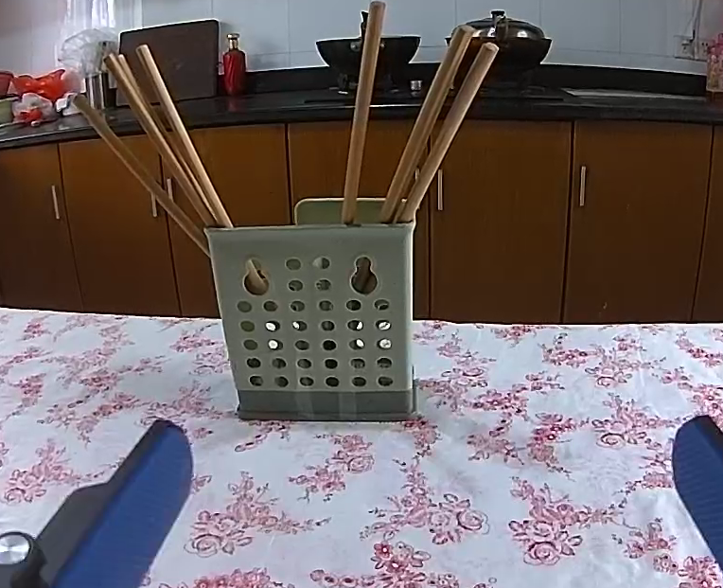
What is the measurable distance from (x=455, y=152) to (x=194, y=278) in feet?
2.688

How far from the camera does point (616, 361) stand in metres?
0.444

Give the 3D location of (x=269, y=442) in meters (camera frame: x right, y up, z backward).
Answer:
(-0.062, -0.098, -0.372)

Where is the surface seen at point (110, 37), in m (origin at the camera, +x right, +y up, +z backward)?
(-1.000, 0.963, -1.945)

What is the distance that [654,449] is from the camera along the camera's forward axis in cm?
33.3

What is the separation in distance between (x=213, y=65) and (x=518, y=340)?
1764 millimetres

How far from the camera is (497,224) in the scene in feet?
4.851

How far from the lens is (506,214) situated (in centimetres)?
146.5

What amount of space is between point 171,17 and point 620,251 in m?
1.740

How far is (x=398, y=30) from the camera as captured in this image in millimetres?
1831

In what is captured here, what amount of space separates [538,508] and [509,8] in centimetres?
185.7

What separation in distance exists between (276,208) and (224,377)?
3.702 ft

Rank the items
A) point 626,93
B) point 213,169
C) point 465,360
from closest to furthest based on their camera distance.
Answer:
point 465,360
point 213,169
point 626,93

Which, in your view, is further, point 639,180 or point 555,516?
point 639,180

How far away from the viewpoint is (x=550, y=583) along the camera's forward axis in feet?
0.809

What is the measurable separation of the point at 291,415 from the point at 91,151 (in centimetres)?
144.7

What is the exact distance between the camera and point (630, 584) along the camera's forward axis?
0.236 metres

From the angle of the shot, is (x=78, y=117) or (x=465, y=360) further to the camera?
(x=78, y=117)

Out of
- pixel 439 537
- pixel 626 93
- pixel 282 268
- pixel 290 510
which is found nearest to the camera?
pixel 439 537

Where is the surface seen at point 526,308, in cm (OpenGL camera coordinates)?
(45.3, -4.1, -156.0)

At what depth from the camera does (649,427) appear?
35.5 centimetres

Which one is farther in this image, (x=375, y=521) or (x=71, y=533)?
(x=375, y=521)

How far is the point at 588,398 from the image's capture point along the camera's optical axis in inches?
15.64
